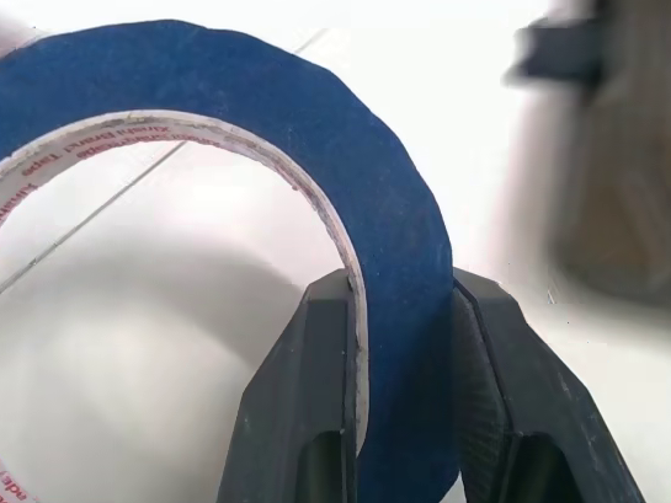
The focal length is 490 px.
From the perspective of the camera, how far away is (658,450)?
10.7 cm

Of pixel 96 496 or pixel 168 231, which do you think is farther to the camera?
pixel 168 231

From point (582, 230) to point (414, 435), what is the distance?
84mm

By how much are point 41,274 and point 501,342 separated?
0.153 metres

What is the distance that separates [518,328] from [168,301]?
0.360 ft

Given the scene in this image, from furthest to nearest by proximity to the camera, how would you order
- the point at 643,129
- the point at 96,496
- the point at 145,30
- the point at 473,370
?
the point at 643,129
the point at 96,496
the point at 145,30
the point at 473,370

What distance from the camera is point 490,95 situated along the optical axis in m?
0.177

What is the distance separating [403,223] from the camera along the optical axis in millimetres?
89

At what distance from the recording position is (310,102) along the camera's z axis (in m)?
0.093

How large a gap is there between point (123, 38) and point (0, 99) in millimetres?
27

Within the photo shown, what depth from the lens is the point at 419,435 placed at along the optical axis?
3.28 inches

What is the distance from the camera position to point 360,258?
88 mm

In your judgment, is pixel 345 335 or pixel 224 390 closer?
pixel 345 335

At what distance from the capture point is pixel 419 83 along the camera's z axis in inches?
7.35

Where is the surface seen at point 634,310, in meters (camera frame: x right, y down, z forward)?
(0.077, 0.015, 0.122)

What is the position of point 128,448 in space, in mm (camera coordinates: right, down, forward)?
(-53, 51, 127)

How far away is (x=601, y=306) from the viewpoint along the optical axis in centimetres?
12.5

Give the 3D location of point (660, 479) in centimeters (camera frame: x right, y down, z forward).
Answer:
(7.2, 5.1, 10.4)

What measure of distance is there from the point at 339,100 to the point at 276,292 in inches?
2.72

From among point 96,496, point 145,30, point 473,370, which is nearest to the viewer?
point 473,370

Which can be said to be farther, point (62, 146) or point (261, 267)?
point (261, 267)

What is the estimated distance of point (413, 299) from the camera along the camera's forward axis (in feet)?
0.284

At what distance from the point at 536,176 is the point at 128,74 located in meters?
0.120
